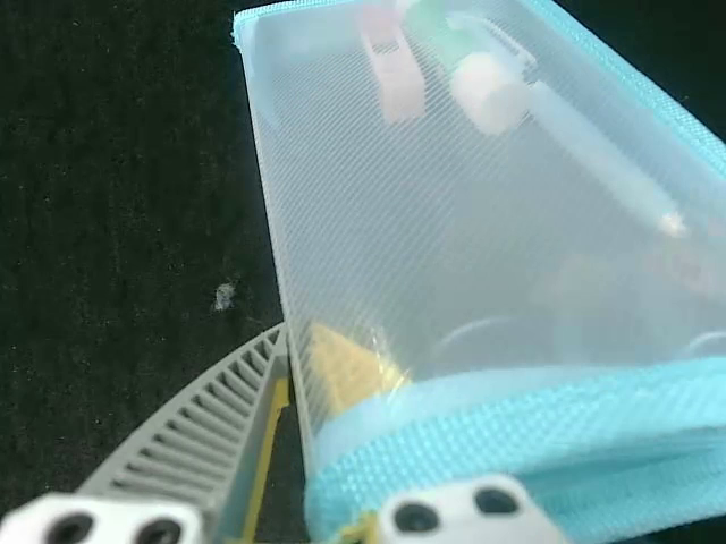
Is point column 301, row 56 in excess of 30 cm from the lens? No.
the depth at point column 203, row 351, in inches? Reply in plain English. The depth of point column 203, row 351 is 10.2 in.
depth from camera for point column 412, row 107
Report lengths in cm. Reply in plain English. The distance from the camera to point column 412, row 107 is 21.3 cm.
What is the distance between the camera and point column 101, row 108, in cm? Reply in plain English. The camera sees point column 101, row 108 at a depth of 28.0 cm.
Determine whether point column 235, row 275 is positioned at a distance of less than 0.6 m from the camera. Yes.
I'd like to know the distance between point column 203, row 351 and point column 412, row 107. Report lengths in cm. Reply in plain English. Point column 203, row 351 and point column 412, row 107 are 15.5 cm apart.
